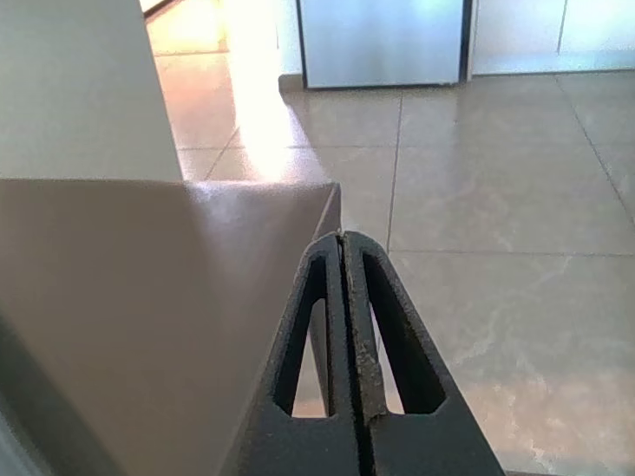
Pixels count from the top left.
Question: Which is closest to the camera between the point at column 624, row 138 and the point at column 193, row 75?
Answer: The point at column 624, row 138

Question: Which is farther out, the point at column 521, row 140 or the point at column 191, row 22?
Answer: The point at column 191, row 22

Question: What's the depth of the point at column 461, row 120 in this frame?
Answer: 1.96 m

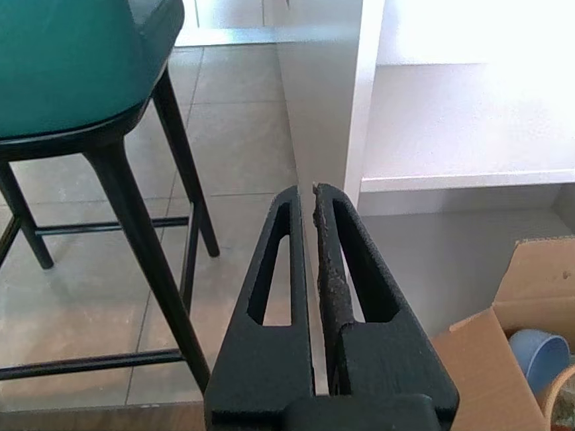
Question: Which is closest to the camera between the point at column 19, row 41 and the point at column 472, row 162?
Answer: The point at column 19, row 41

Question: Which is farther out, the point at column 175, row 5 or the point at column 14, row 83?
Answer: The point at column 175, row 5

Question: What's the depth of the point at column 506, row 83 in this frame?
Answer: 0.62 m

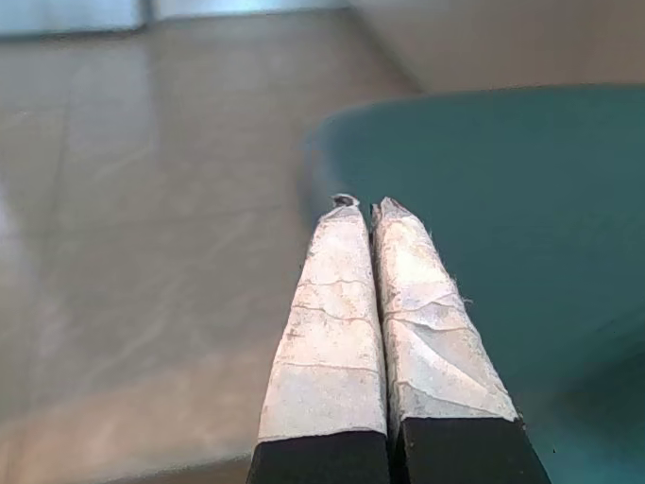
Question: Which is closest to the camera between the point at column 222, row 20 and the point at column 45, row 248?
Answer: The point at column 45, row 248

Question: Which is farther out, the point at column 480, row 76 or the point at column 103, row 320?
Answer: The point at column 480, row 76

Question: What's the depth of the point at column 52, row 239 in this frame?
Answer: 1.23 m

